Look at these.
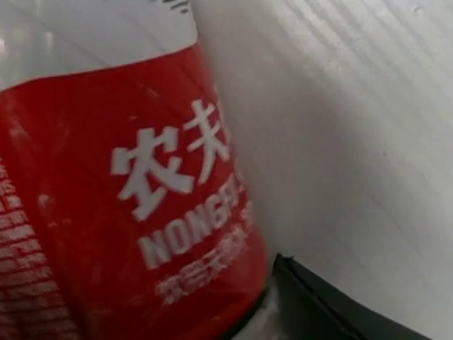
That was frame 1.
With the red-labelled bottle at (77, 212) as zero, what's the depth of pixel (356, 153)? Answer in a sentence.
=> How much farther pixel (356, 153) is than the red-labelled bottle at (77, 212) from the camera: 2.2 inches.
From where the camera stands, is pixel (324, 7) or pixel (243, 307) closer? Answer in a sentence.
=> Between pixel (324, 7) and pixel (243, 307), the one closer to the camera is pixel (243, 307).
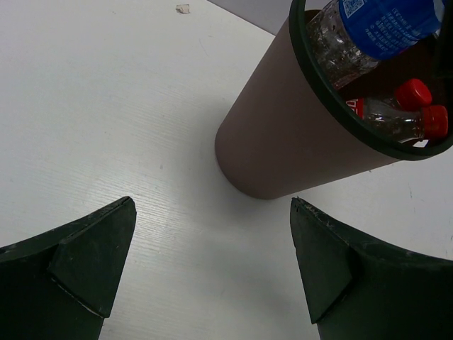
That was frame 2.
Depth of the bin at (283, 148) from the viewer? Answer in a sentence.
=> Relative to the camera, the bin at (283, 148) sits at a depth of 11.1 inches.
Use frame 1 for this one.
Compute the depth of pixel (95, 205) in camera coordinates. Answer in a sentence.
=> The distance from the camera to pixel (95, 205) is 3.4 inches.
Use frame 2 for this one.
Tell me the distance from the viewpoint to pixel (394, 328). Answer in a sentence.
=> The camera depth at pixel (394, 328) is 2.5 inches.
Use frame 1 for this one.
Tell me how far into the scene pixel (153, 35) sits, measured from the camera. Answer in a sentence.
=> The camera is separated from pixel (153, 35) by 3.8 inches.
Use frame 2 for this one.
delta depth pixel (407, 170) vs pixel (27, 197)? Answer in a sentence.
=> The camera's distance to pixel (407, 170) is greater than its distance to pixel (27, 197) by 10.9 inches.
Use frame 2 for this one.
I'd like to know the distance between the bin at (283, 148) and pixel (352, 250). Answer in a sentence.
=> As the crow flies, the bin at (283, 148) to pixel (352, 250) is 8.2 inches.
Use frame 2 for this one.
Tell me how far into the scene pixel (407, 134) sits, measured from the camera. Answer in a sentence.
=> Relative to the camera, pixel (407, 134) sits at a depth of 9.8 inches.
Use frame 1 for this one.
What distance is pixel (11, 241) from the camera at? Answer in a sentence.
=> The distance from the camera to pixel (11, 241) is 3.3 inches.
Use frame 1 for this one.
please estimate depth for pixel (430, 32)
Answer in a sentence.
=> The z-distance from the camera to pixel (430, 32) is 5.2 inches.
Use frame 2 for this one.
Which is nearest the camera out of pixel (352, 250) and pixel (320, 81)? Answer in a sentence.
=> Of the two, pixel (352, 250) and pixel (320, 81), the one nearest the camera is pixel (352, 250).
